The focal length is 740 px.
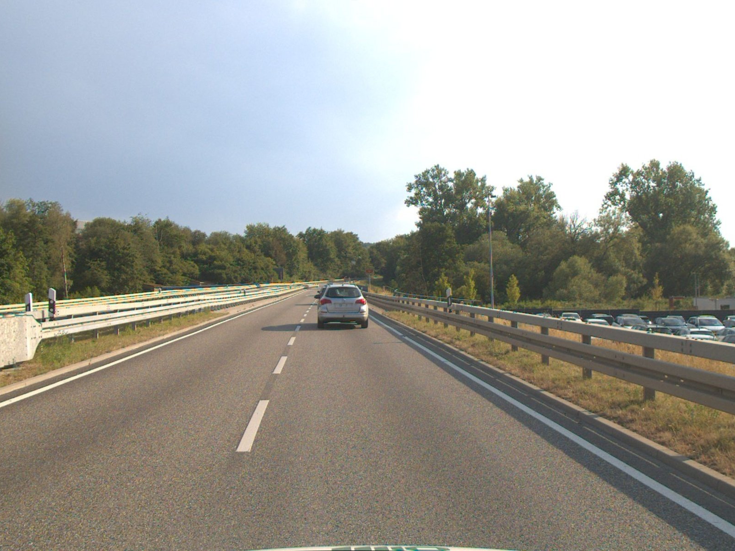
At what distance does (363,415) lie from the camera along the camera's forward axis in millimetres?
9096

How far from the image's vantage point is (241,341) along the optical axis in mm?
22316

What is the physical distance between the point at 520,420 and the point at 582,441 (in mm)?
1270

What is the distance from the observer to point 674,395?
747 centimetres

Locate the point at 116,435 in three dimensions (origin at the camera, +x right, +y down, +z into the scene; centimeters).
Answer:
(-259, 158, 763)

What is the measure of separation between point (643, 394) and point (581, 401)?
0.79 m

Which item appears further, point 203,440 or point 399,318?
point 399,318

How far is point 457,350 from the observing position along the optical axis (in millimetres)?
17491

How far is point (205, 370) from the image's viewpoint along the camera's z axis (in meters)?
13.8

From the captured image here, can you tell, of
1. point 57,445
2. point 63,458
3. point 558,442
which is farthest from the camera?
point 558,442

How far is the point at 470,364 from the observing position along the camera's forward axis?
14909mm

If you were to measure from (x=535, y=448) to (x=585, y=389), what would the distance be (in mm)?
3238

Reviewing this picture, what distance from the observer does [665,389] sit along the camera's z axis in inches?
301

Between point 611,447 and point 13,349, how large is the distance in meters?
9.58

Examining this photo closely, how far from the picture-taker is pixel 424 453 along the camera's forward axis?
6.92m

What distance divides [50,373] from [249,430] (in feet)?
18.8

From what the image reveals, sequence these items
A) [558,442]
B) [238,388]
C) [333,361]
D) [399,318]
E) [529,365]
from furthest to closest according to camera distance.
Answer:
[399,318], [333,361], [529,365], [238,388], [558,442]

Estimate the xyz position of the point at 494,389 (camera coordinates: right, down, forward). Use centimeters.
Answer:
(198, 170, 1165)

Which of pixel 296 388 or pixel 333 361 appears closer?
pixel 296 388

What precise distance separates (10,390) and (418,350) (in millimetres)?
10861

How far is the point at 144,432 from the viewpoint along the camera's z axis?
308 inches

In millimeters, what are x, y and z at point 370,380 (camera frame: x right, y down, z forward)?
(60, 1707, 12629)

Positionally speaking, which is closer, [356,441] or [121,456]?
[121,456]
